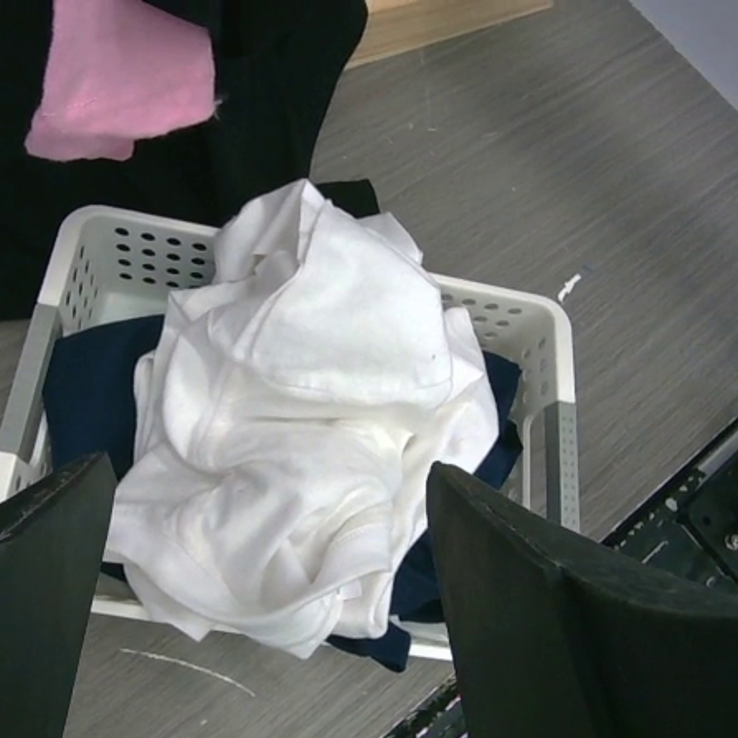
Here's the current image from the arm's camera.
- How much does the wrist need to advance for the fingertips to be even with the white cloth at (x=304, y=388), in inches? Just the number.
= 4.1
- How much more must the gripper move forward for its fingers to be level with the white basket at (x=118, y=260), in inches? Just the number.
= 9.2
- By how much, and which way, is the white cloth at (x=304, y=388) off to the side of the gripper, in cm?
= 1.4 to the right
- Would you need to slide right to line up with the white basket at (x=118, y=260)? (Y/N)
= N
